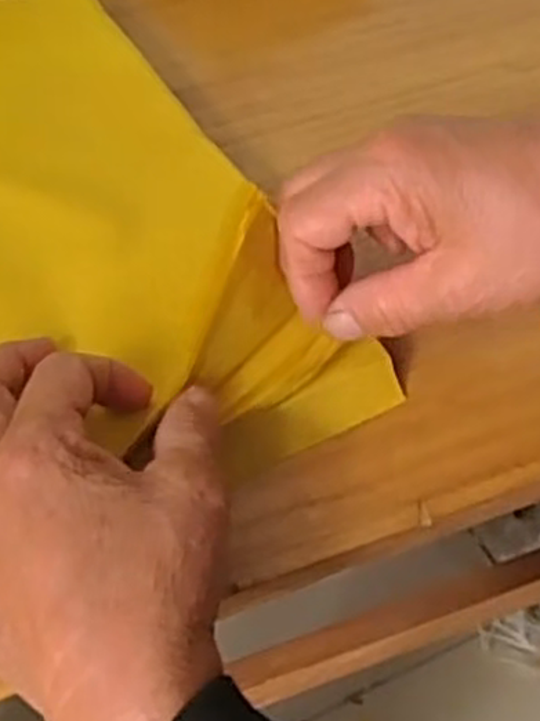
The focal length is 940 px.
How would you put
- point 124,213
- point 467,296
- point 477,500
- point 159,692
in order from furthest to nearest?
point 124,213, point 477,500, point 467,296, point 159,692

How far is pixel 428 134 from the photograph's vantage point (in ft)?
0.98

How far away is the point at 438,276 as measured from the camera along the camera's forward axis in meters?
0.30

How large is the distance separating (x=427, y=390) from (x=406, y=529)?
0.06 meters

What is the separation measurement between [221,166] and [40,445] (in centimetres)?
18.3

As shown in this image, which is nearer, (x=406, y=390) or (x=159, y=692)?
(x=159, y=692)

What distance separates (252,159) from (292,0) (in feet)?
0.49

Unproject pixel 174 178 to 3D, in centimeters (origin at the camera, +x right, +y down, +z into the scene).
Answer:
(-4.1, -7.8, 40.0)

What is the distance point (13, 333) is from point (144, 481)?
108mm

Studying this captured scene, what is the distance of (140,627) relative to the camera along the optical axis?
0.24 m

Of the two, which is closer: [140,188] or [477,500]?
[477,500]

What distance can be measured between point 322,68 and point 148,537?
1.044 ft

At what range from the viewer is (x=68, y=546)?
253 millimetres

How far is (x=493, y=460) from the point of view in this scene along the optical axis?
343 mm

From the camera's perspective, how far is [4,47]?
0.46m

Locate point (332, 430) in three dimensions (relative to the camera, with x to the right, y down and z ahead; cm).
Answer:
(2.2, 2.5, 34.7)

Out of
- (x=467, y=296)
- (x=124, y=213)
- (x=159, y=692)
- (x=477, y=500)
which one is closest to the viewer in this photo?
(x=159, y=692)

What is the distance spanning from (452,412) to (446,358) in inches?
0.98

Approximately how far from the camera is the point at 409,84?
48.1 centimetres

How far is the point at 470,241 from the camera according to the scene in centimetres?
29.5

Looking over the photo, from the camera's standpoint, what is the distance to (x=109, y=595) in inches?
9.69

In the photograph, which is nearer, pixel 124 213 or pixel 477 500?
pixel 477 500

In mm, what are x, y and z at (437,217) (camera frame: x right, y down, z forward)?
(51, -44, 296)
